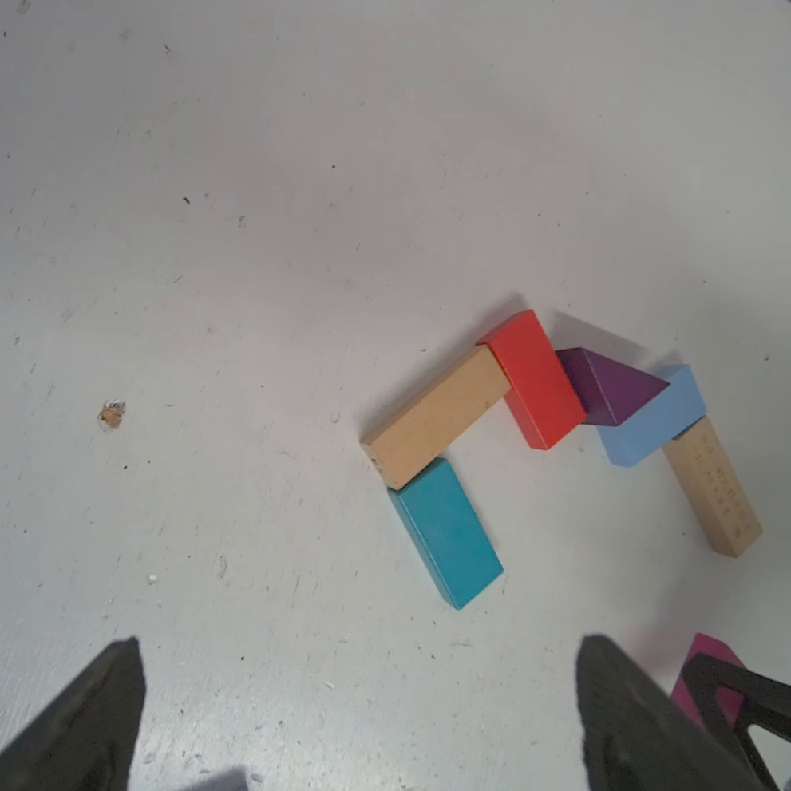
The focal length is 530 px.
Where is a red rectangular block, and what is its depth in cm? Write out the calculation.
Pixel: (544, 403)
Edge pixels: (503, 323), (561, 437)
Apparent size = √((561 − 503)² + (437 − 323)²) = 128 px
Real size ≈ 6.1 cm
Distance from the camera = focal length × real size ÷ apparent size = 530 × 6.1 ÷ 128 = 25.3 cm
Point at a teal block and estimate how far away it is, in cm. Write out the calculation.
Pixel: (433, 503)
Edge pixels: (417, 475), (479, 592)
Apparent size = √((479 − 417)² + (592 − 475)²) = 132 px
Real size ≈ 6.0 cm
Distance from the camera = focal length × real size ÷ apparent size = 530 × 6.0 ÷ 132 = 24.1 cm
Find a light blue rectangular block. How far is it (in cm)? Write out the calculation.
Pixel: (678, 406)
Edge pixels: (605, 449), (696, 383)
Apparent size = √((696 − 605)² + (449 − 383)²) = 112 px
Real size ≈ 6.5 cm
Distance from the camera = focal length × real size ÷ apparent size = 530 × 6.5 ÷ 112 = 30.8 cm
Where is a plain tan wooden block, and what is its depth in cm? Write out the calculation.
Pixel: (448, 406)
Edge pixels: (378, 468), (499, 366)
Apparent size = √((499 − 378)² + (468 − 366)²) = 158 px
Real size ≈ 7.7 cm
Distance from the camera = focal length × real size ÷ apparent size = 530 × 7.7 ÷ 158 = 25.8 cm
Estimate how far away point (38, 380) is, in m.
0.217
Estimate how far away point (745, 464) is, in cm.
32.6
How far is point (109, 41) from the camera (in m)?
0.237
